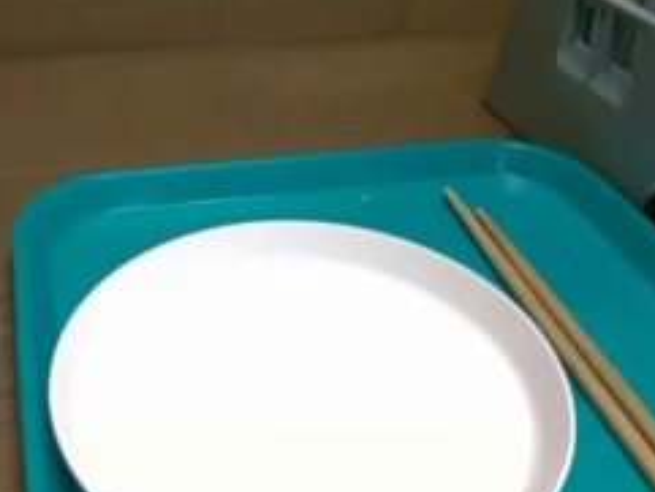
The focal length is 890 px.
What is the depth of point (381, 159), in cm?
47.8
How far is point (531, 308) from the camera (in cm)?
38.7
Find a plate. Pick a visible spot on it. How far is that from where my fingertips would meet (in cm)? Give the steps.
Where the fingertips would meet: at (268, 486), depth: about 9.5 cm
Plate: at (311, 403), depth: about 33.0 cm
Ahead = object depth - fingertip depth = 33.0 - 9.5 = 23.5 cm
Right of the fingertips: about 1.4 cm
Down from the fingertips: about 5.2 cm
Distance = sqrt(ahead^2 + right^2 + down^2) = sqrt(23.5^2 + 1.4^2 + 5.2^2) = 24.1 cm
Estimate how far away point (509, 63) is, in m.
0.558
